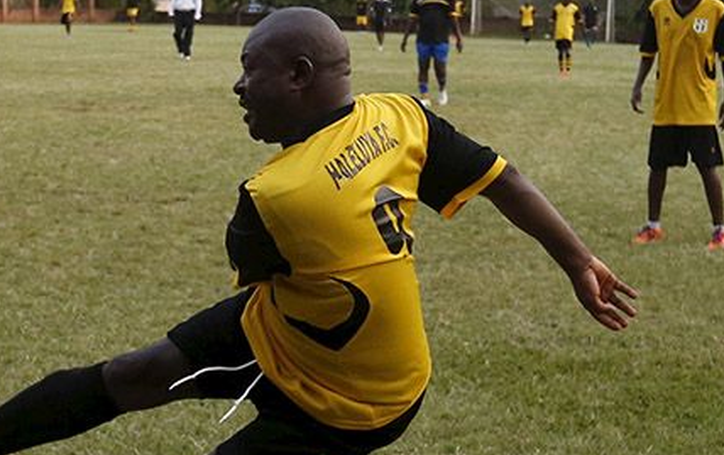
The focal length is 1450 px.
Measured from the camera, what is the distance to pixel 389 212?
357 centimetres

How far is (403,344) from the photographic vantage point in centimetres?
363

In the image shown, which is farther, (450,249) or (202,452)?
(450,249)

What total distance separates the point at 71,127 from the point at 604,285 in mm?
12840

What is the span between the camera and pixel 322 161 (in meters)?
3.46

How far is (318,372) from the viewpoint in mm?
3621

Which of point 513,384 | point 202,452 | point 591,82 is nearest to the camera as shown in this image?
point 202,452

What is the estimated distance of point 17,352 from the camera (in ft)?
22.1

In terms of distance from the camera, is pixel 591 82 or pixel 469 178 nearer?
pixel 469 178

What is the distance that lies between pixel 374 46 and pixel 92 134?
28.3 metres

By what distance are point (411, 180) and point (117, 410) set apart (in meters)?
0.99

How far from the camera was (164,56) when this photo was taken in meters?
32.0

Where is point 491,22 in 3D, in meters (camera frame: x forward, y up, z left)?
(59.09, 8.17, -5.11)

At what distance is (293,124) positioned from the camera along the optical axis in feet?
11.8

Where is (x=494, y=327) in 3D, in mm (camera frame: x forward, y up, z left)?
(7732, -526, -692)

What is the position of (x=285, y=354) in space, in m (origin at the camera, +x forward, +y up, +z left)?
(3.66, -0.32, 0.19)

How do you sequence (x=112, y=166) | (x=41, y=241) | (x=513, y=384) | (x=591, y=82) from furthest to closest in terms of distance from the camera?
(x=591, y=82), (x=112, y=166), (x=41, y=241), (x=513, y=384)

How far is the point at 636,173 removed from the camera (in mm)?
14009

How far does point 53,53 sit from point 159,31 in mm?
21432

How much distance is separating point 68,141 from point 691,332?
866 centimetres

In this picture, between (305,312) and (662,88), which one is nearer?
(305,312)

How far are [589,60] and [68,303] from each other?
103 feet

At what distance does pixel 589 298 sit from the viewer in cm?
389
